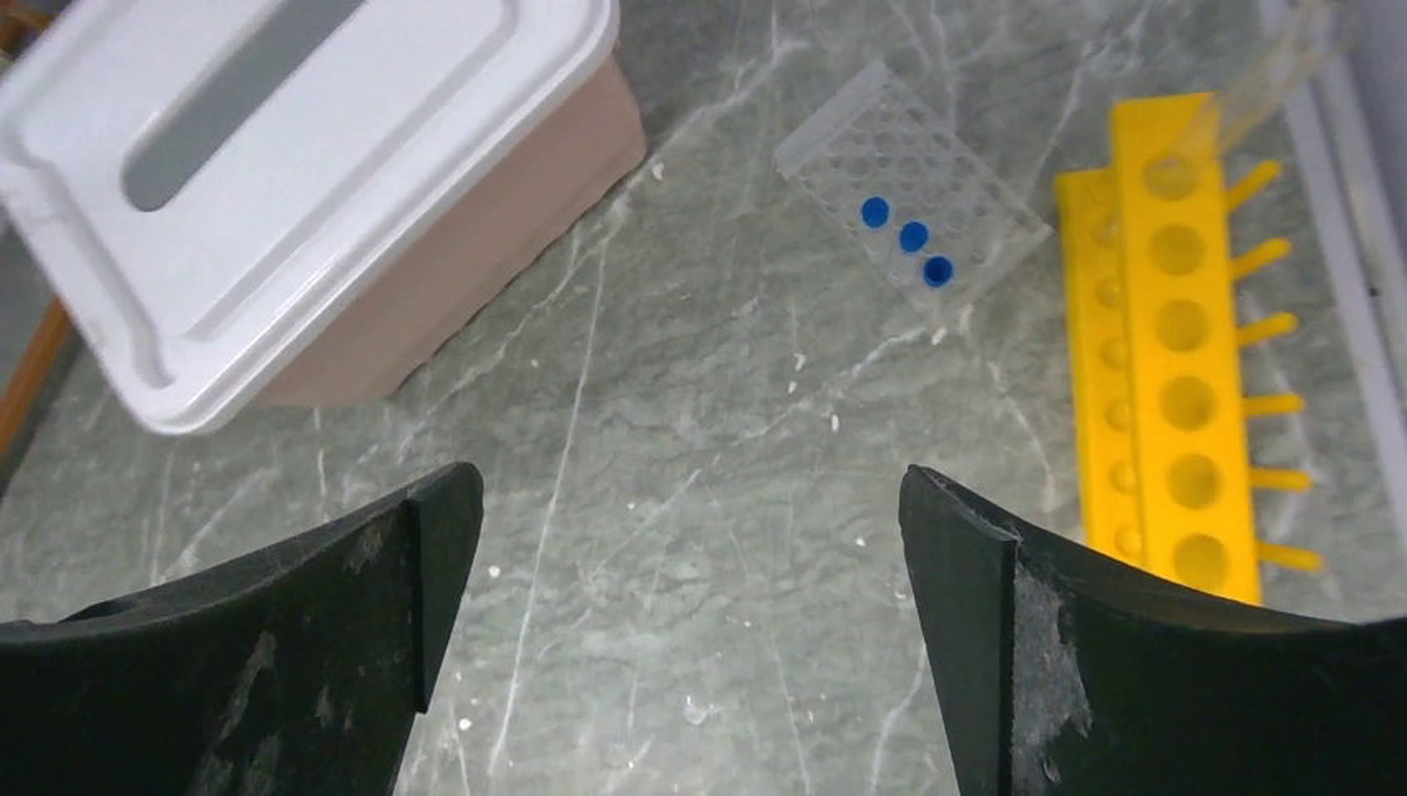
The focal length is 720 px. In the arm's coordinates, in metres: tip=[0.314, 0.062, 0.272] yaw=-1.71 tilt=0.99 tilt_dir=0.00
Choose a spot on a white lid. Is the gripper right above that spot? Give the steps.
White lid: at (203, 282)
Spot straight below the gripper: (804, 477)
Offset right in the picture ≈ -0.251 m
Offset up in the picture ≈ 0.085 m
Picture right, in the arm's axes = (cos(yaw), sin(yaw)) = (cos(-1.71), sin(-1.71)) = (-0.139, -0.990)
Picture up, in the arm's axes = (-sin(yaw), cos(yaw)) = (0.990, -0.139)
Move = offset right * picture right + offset up * picture up = -0.251 * (-0.139, -0.990) + 0.085 * (0.990, -0.139) = (0.119, 0.237) m
New position = tip + move = (0.314, 0.062) + (0.119, 0.237) = (0.433, 0.299) m
Distance to move = sqrt(0.119^2 + 0.237^2) = 0.265 m
Lined up (within 0.02 m)? 0.265 >= 0.02, so no
